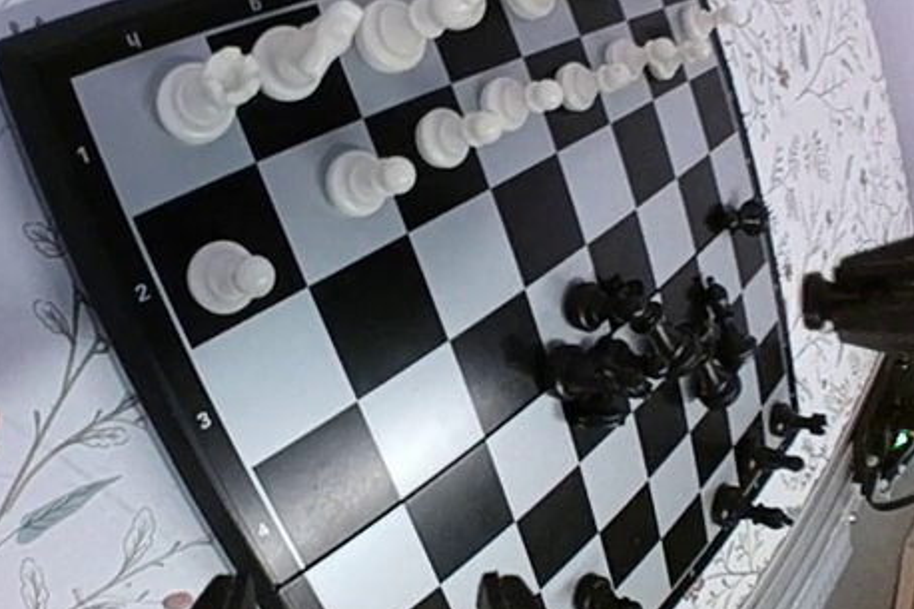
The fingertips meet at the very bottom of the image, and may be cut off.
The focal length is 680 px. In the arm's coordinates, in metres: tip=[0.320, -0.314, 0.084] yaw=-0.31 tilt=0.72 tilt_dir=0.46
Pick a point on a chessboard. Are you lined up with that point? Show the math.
Chessboard: pixel (364, 434)
Where the gripper would land if lowered straight down: (220, 494)
Error right in the image ≈ 0.039 m
Error up in the image ≈ 0.010 m
Image right, in the arm's axes = (cos(yaw), sin(yaw)) = (cos(-0.31), sin(-0.31)) = (0.952, -0.305)
Image up, in the arm's axes = (-sin(yaw), cos(yaw)) = (0.305, 0.952)
Move = error right × image right + error up × image up = 0.039 × (0.952, -0.305) + 0.010 × (0.305, 0.952) = (0.040, -0.002) m
New position = tip + move = (0.320, -0.314) + (0.040, -0.002) = (0.360, -0.316) m
Length of the move = √(0.040² + (-0.002)²) = 0.040 m
Lined up (within 0.02 m)? 0.040 ≥ 0.02, so no
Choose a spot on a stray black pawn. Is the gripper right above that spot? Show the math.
Stray black pawn: pixel (595, 598)
Where the gripper would land if lowered straight down: (220, 494)
Error right in the image ≈ 0.131 m
Error up in the image ≈ -0.063 m
Image right, in the arm's axes = (cos(yaw), sin(yaw)) = (cos(-0.31), sin(-0.31)) = (0.952, -0.305)
Image up, in the arm's axes = (-sin(yaw), cos(yaw)) = (0.305, 0.952)
Move = error right × image right + error up × image up = 0.131 × (0.952, -0.305) + (-0.063) × (0.305, 0.952) = (0.105, -0.100) m
New position = tip + move = (0.320, -0.314) + (0.105, -0.100) = (0.425, -0.414) m
Length of the move = √(0.105² + (-0.100)²) = 0.145 m
Lined up (within 0.02 m)? 0.145 ≥ 0.02, so no
